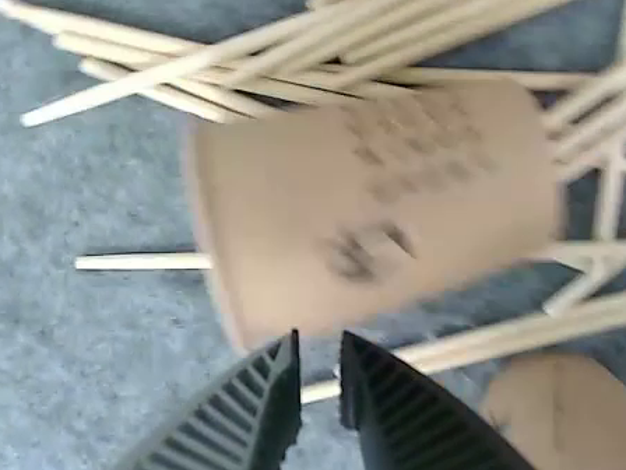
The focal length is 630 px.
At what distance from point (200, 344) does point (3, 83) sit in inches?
4.44

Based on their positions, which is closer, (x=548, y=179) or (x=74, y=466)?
(x=548, y=179)

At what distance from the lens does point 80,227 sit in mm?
233

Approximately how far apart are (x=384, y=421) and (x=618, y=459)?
86 millimetres

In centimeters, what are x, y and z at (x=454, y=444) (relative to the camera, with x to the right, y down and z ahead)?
(2.1, 3.1, 9.3)

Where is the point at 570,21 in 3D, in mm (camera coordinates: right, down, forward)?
(82, -68, 198)

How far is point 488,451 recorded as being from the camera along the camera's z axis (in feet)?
0.295

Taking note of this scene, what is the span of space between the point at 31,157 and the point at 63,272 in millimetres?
42

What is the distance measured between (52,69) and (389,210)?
13.3 cm

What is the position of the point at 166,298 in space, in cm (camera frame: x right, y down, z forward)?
(-5.4, 2.3, 23.7)

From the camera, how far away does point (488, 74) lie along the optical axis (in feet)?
0.663

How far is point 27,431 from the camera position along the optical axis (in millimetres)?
258

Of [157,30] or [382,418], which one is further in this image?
[157,30]

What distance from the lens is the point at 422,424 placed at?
0.098 m

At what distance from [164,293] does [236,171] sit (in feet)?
0.324

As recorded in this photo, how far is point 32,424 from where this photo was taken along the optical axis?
0.257 m

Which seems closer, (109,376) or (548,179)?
(548,179)

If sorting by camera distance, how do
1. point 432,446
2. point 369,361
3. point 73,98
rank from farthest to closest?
point 73,98
point 369,361
point 432,446

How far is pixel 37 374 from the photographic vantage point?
0.250 meters

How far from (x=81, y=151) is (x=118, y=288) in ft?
0.166

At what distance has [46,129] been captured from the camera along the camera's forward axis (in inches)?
8.85

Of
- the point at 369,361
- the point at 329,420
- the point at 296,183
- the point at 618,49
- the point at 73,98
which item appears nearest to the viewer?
the point at 369,361

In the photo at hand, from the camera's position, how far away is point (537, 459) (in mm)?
170
